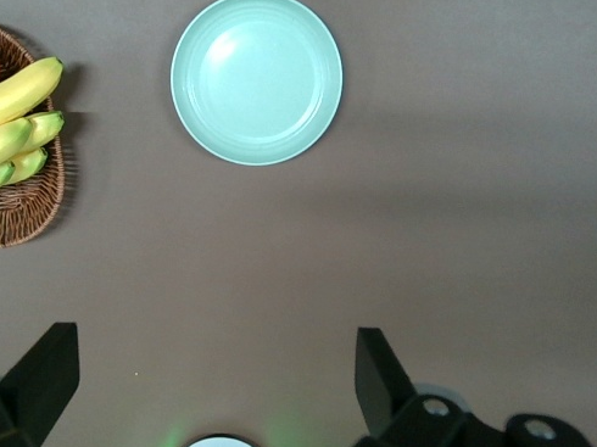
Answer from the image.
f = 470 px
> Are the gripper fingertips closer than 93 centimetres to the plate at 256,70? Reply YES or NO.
YES
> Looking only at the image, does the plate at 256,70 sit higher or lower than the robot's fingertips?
higher
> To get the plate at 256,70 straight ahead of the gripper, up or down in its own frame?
up
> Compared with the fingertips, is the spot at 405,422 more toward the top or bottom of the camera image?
bottom
